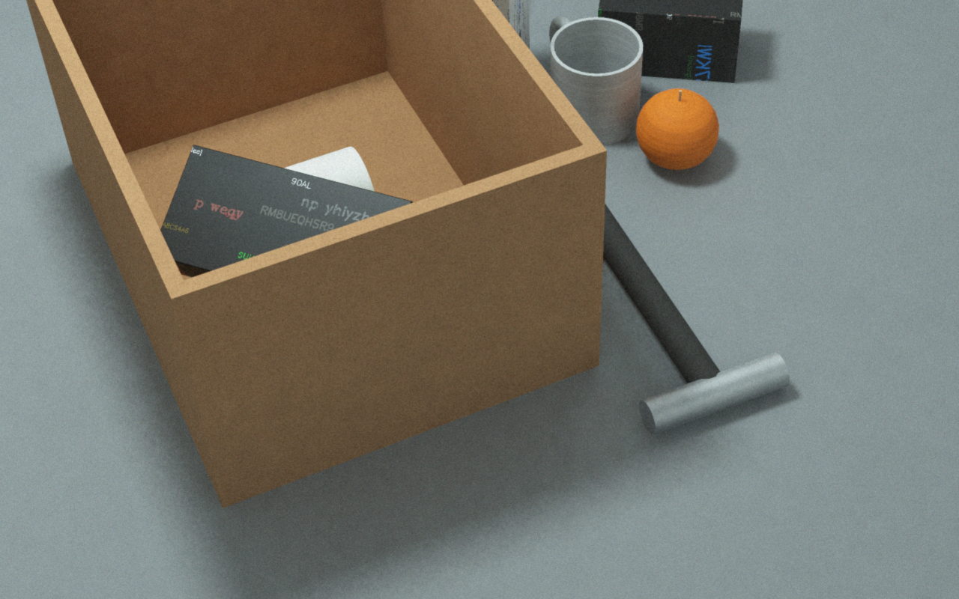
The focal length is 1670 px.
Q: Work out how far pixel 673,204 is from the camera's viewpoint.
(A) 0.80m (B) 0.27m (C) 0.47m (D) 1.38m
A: (D) 1.38m
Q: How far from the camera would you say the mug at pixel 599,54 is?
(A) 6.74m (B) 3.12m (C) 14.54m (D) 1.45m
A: (D) 1.45m
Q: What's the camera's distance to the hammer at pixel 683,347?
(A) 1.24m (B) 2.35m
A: (A) 1.24m
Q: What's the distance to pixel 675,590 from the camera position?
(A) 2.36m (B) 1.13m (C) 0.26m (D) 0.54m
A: (B) 1.13m
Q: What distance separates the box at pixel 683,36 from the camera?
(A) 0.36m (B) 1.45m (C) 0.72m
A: (B) 1.45m
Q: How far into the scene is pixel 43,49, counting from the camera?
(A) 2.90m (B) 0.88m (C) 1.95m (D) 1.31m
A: (D) 1.31m
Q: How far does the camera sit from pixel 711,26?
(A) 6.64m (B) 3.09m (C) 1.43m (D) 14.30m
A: (C) 1.43m
